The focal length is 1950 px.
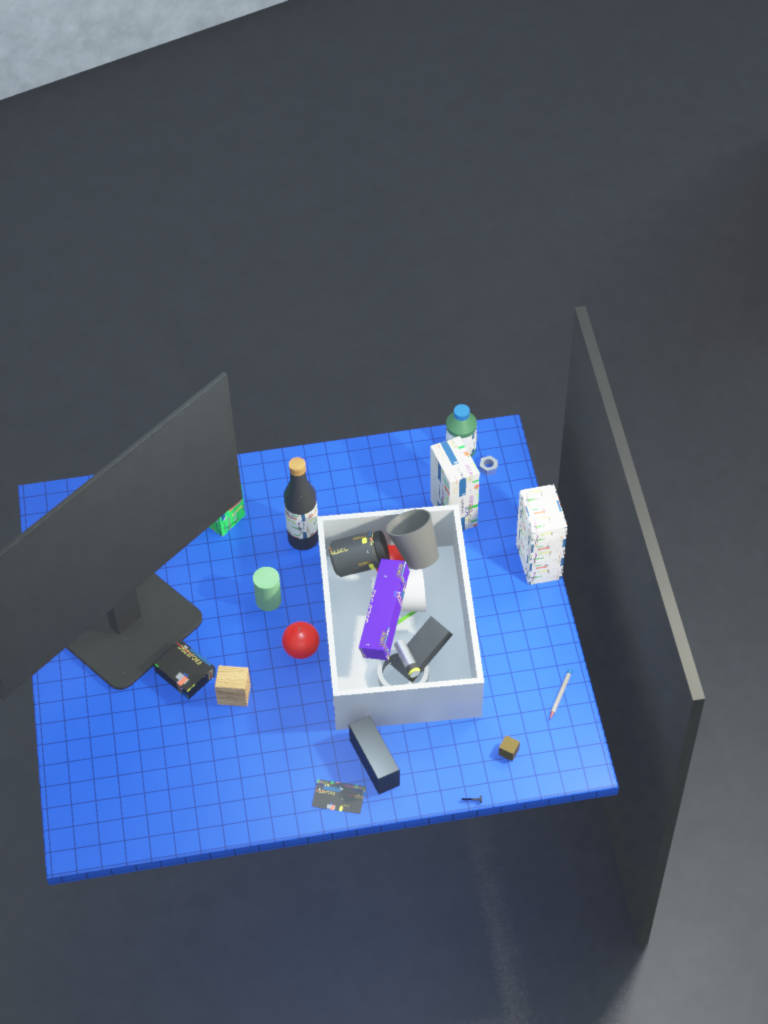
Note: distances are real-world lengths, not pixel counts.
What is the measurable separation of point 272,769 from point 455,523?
561mm

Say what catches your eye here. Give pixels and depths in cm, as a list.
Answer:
- monitor [119,550]: 336.7 cm
- bottle [462,427]: 371.6 cm

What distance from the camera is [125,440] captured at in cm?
471.6

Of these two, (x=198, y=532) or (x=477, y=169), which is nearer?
(x=198, y=532)

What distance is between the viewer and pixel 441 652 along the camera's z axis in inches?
139.07

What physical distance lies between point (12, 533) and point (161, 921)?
105.8 cm

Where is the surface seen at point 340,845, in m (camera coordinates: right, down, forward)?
(-0.091, 0.698, 4.080)

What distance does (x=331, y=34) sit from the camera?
18.243 ft

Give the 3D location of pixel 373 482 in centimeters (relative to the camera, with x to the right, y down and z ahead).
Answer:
(-2.0, -5.7, 376.2)

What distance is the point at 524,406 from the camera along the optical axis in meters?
4.76

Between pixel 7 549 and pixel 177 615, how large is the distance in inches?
21.30

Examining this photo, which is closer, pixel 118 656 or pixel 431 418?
pixel 118 656

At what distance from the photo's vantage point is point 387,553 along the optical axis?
3555 mm

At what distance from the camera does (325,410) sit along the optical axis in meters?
4.76

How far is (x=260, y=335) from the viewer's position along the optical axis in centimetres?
490.4

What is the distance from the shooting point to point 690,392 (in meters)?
4.78

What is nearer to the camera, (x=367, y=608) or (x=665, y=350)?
(x=367, y=608)

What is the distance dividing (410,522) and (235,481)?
0.33 m
